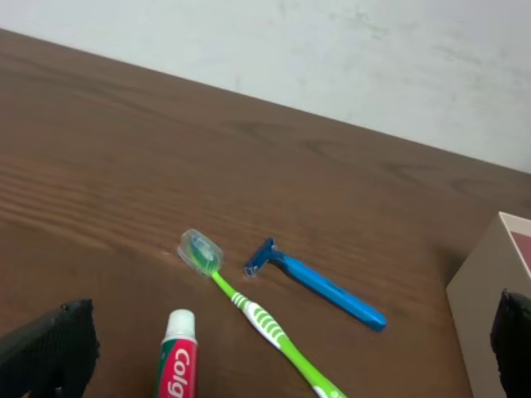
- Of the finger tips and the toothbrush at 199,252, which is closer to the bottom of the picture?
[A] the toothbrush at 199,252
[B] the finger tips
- [B] the finger tips
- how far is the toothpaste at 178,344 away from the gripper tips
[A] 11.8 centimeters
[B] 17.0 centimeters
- [B] 17.0 centimeters
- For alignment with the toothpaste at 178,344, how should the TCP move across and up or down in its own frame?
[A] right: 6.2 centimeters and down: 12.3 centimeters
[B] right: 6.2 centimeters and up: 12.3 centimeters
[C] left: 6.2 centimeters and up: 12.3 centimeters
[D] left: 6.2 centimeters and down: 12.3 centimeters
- [D] left: 6.2 centimeters and down: 12.3 centimeters
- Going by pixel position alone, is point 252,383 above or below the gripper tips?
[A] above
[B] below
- [B] below
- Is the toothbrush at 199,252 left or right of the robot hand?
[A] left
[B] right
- [A] left
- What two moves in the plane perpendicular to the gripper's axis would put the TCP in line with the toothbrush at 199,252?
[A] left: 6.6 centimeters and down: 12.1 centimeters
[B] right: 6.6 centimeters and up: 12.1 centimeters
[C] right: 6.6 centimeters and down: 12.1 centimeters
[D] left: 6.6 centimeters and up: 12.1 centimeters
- [A] left: 6.6 centimeters and down: 12.1 centimeters
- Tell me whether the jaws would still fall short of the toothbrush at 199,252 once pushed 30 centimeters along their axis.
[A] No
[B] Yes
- [A] No
